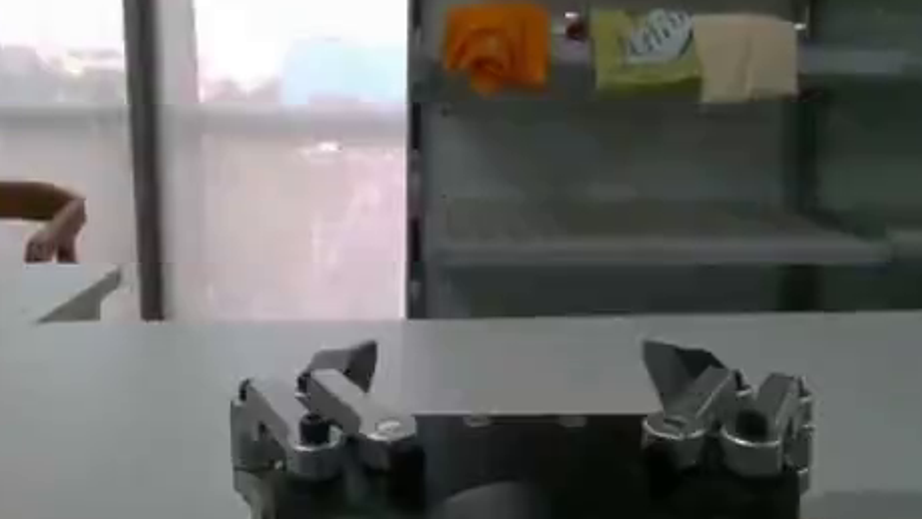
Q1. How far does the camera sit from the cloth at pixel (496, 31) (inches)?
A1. 44.6

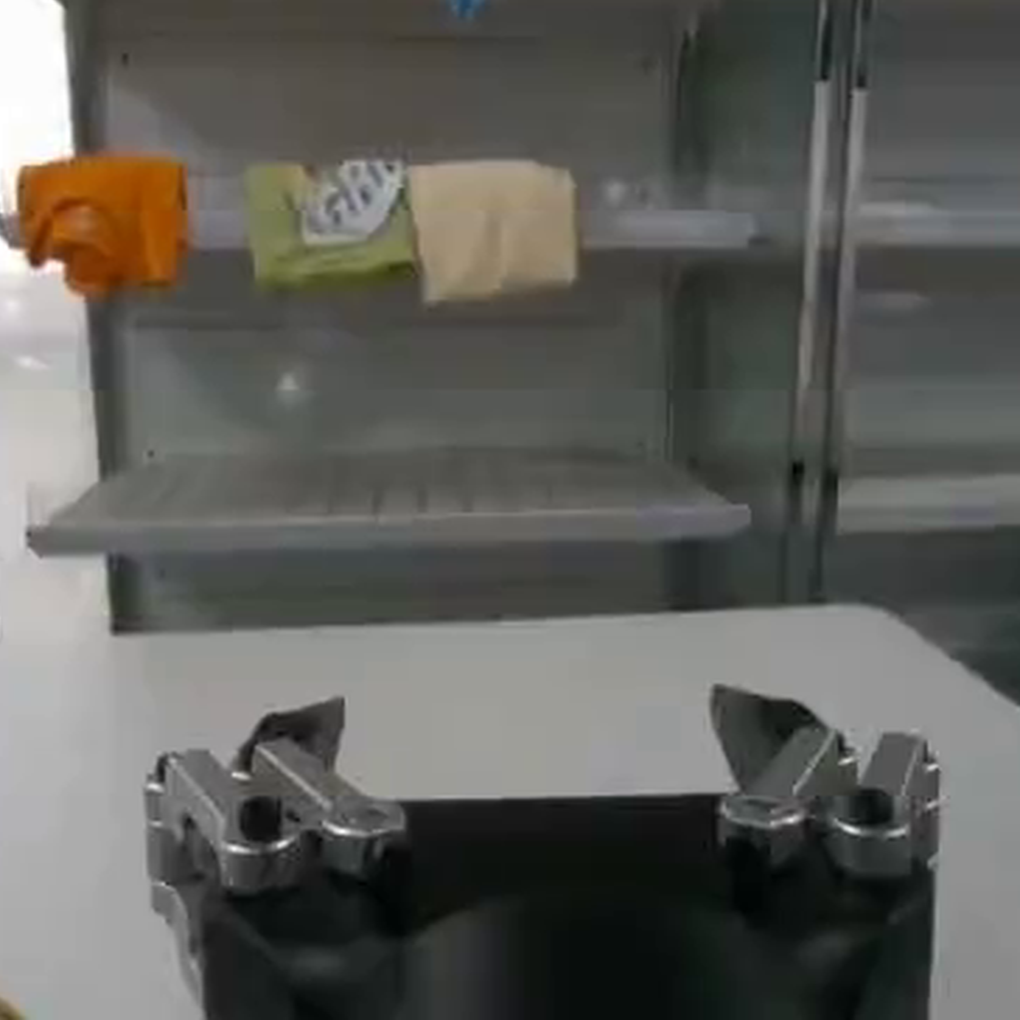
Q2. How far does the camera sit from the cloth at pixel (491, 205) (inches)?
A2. 43.0

